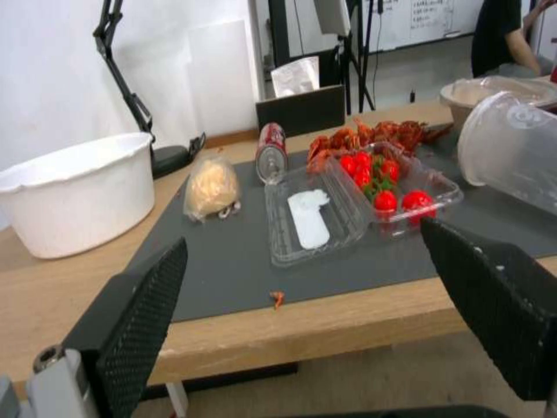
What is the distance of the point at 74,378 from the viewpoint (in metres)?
0.062

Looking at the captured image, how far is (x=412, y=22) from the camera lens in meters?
2.406

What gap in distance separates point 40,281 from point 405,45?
2.809m

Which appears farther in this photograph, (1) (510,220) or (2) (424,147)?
(2) (424,147)

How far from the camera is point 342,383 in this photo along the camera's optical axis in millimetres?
1078

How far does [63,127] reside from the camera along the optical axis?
0.806 meters

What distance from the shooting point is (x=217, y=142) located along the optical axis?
2.610 ft

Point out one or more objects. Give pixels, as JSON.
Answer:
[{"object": "clear cup", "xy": [510, 151]}]

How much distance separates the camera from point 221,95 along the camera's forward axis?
30.16 inches

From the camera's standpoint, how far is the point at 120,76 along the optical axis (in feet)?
2.250

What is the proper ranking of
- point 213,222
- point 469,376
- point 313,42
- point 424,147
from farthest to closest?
point 313,42 > point 469,376 > point 424,147 > point 213,222

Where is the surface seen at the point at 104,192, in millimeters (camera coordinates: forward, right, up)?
(389, -241, 21)

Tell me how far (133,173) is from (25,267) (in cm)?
17.5

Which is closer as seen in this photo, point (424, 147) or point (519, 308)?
point (519, 308)

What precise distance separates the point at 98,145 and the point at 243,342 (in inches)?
18.80

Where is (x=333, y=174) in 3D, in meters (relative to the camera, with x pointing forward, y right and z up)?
(0.406, 0.081, 0.041)

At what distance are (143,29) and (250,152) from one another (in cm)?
39.8

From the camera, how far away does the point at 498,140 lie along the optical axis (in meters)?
0.307
